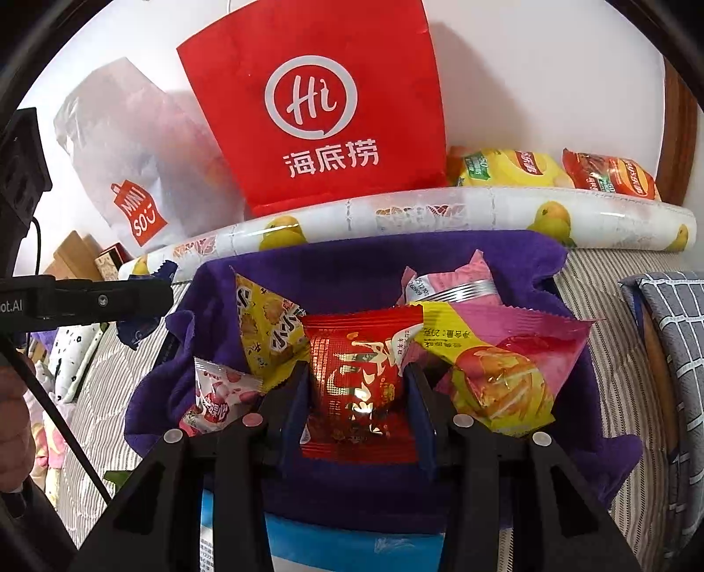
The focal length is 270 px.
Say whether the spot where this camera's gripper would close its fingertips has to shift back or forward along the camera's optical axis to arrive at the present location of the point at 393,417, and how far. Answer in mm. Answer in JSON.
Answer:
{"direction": "back", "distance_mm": 31}

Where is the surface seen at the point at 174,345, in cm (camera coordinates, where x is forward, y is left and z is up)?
(21.3, 17.5, -4.4)

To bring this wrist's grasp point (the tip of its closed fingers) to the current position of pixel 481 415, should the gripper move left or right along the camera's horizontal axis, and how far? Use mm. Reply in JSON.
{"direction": "right", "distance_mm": 48}

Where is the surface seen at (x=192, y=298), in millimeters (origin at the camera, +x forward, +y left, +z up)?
(239, 168, 1)

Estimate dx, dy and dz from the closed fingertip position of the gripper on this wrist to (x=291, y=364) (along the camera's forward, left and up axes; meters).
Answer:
(0.060, 0.049, -0.010)

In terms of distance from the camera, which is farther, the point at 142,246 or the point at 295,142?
the point at 142,246

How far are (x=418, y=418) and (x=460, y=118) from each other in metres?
0.361

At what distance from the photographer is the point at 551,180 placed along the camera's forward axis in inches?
9.12

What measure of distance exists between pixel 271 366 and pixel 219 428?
6.0 cm

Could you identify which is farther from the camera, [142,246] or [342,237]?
[142,246]

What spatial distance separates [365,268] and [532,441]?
190 millimetres

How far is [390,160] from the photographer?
22.8cm

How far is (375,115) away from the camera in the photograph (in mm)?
194

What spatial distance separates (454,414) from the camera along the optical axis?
0.259 feet

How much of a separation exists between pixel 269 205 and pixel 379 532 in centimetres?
31.2

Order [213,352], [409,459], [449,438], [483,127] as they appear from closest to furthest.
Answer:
[449,438] → [409,459] → [213,352] → [483,127]

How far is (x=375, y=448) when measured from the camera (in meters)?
0.097

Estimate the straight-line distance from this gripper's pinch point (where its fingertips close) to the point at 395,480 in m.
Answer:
0.072

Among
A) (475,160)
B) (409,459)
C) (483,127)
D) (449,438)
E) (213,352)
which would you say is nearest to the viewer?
(449,438)

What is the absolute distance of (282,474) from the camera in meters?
0.062

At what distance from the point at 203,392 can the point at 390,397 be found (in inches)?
6.35

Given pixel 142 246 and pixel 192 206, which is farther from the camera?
pixel 142 246

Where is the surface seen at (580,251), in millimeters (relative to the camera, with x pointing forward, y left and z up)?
(214, -238, 52)

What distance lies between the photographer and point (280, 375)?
0.184 m

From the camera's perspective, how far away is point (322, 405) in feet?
0.336

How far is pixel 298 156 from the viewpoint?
0.777 ft

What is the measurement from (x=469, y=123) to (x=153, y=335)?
1.615ft
